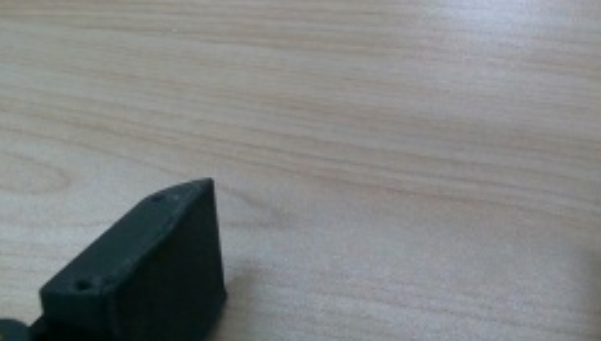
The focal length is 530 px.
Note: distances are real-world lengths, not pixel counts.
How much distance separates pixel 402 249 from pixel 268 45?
0.070 metres

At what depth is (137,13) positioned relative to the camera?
0.160 meters

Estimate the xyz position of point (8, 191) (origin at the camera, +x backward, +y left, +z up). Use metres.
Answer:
(-0.129, 0.064, -0.005)

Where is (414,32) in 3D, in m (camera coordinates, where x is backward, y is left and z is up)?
(-0.142, -0.031, 0.038)

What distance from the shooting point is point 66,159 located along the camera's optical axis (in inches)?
5.21

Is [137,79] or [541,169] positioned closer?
[541,169]

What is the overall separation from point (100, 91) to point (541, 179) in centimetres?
11.1

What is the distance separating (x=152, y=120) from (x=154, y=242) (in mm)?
69

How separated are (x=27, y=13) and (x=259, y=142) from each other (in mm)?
86

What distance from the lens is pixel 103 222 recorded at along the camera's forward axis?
12.1cm

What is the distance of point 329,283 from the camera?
10.6 centimetres

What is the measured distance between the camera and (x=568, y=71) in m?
0.128

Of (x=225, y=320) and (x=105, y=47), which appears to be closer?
(x=225, y=320)

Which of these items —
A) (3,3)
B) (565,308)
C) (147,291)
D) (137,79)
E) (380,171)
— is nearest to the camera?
(147,291)

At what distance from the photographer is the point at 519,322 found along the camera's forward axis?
95 millimetres

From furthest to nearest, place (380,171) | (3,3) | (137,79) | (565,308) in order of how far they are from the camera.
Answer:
(3,3), (137,79), (380,171), (565,308)

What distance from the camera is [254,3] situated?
0.156 metres

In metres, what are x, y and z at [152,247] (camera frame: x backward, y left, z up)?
(-0.072, 0.019, -0.010)

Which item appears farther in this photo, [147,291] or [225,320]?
[225,320]

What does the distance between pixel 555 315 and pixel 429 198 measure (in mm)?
35

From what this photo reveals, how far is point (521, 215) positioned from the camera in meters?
0.108

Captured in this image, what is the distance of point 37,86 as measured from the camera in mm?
148

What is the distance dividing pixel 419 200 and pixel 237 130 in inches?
1.86
